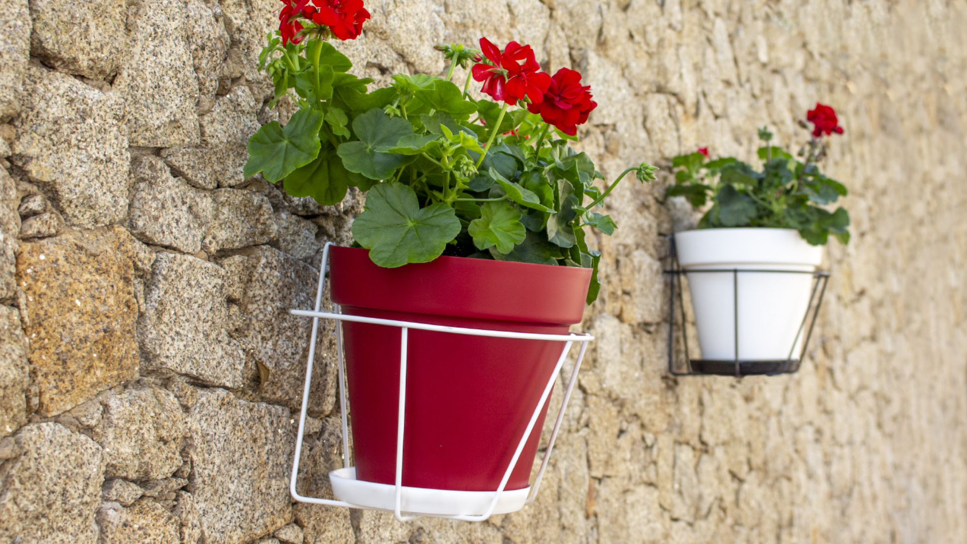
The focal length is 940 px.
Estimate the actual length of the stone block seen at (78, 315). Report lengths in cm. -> 11.6
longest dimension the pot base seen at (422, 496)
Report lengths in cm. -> 14.1
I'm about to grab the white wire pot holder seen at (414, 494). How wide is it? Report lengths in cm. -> 18.4
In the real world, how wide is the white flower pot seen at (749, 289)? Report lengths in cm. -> 18.4
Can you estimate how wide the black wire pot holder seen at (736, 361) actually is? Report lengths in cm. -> 19.3
